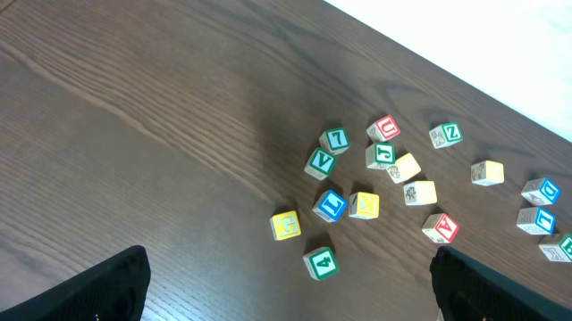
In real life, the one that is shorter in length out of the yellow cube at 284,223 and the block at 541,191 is the yellow cube.
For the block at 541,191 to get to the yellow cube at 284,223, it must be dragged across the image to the left.
